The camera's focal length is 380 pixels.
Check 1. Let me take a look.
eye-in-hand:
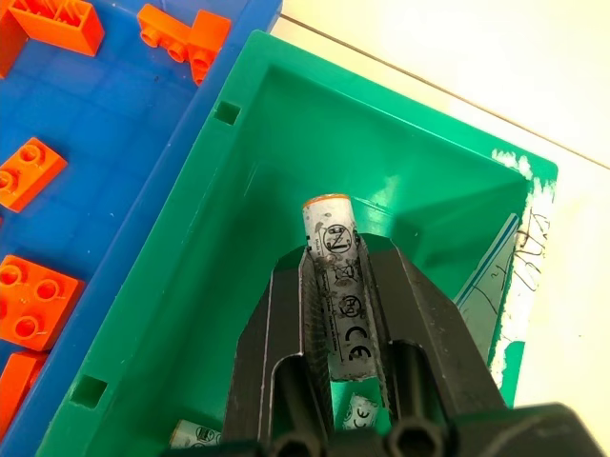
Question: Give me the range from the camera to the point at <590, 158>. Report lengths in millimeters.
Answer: 264

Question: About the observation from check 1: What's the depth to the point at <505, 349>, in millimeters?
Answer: 116

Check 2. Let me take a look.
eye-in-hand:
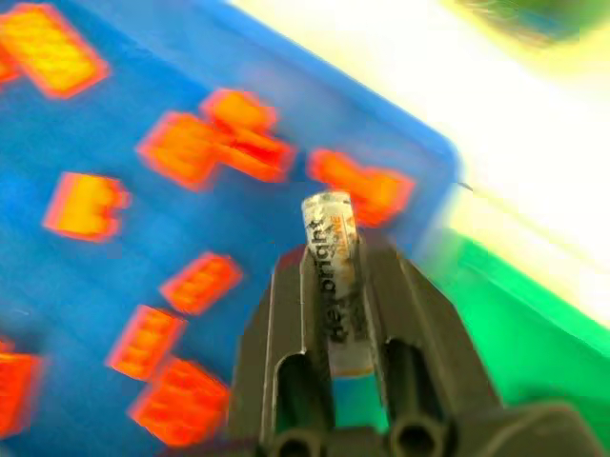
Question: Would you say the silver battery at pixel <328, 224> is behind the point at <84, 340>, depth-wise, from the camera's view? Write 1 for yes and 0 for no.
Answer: 0

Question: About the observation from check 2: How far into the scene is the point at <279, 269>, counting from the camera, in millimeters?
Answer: 88

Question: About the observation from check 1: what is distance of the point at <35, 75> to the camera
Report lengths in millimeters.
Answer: 173

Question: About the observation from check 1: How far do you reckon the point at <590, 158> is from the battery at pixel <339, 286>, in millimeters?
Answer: 268

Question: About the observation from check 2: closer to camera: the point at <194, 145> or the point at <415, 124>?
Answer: point at <194, 145>

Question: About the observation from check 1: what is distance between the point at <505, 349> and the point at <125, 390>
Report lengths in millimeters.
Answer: 113

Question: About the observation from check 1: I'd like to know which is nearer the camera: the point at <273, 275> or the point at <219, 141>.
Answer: point at <273, 275>

